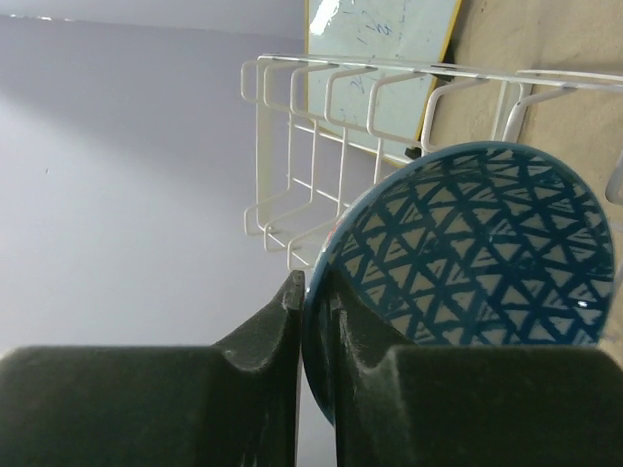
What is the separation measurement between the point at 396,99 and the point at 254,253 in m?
0.359

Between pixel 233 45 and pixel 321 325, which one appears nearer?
pixel 321 325

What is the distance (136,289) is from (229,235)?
0.205 m

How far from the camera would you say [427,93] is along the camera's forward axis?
0.533 meters

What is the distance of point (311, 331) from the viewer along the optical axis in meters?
0.119

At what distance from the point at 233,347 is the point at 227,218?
66.4 cm

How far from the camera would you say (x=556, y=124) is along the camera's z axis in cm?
23.8

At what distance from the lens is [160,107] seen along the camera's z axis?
2.417 feet

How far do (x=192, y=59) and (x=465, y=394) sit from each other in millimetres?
811

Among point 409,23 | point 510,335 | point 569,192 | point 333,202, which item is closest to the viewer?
point 569,192

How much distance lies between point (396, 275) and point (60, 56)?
0.853m

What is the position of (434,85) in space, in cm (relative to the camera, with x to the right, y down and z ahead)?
(16.4, -19.7, 51.9)

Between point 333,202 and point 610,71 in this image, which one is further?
point 333,202

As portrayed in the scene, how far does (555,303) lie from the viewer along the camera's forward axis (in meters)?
0.169

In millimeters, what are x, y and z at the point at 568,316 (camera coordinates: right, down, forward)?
(112, 36, 166)

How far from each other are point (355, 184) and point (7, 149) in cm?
67.2

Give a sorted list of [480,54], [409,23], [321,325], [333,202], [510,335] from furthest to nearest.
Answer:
[333,202], [409,23], [480,54], [510,335], [321,325]

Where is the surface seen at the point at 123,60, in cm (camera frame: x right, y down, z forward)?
(-35.3, -32.5, 74.1)

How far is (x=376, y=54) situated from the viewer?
1.765 ft

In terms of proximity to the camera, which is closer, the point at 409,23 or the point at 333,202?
the point at 409,23

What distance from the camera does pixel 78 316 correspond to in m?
0.747

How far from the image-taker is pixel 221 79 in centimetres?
72.8

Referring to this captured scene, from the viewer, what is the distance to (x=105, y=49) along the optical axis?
0.742m
